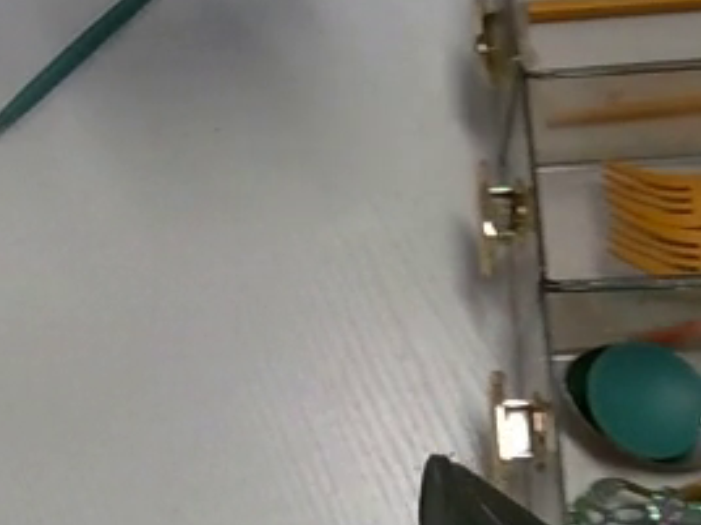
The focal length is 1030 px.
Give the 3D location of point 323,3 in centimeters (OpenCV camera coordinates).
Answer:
(-1.3, -11.2, 46.1)

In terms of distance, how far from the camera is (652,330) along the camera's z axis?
1.207ft

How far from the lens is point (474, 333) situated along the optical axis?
0.390 m

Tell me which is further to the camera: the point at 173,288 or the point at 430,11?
the point at 430,11

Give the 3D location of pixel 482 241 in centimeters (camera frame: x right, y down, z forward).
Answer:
(4.5, -0.7, 36.8)

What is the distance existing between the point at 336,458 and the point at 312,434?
12mm

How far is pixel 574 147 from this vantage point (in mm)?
419

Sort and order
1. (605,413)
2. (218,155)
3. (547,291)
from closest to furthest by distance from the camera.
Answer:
(547,291) → (605,413) → (218,155)

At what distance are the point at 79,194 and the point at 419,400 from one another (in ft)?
0.544

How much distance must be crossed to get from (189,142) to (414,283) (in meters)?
0.114

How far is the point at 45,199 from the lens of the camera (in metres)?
0.423

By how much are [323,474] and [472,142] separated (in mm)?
149

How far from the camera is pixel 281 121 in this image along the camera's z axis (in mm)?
435

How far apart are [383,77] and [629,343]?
155mm

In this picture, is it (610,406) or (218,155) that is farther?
(218,155)

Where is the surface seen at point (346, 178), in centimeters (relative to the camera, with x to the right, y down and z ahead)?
(-0.2, -3.3, 42.1)

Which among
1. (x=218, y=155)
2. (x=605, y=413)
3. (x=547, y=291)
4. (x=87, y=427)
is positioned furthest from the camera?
(x=218, y=155)

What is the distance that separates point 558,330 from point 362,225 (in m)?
0.093

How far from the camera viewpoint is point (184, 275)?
1.329ft

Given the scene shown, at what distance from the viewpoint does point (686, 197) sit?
404mm

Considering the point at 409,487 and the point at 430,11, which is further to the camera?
the point at 430,11

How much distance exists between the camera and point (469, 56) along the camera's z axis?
44.5cm

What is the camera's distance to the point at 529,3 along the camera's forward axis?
0.447 metres
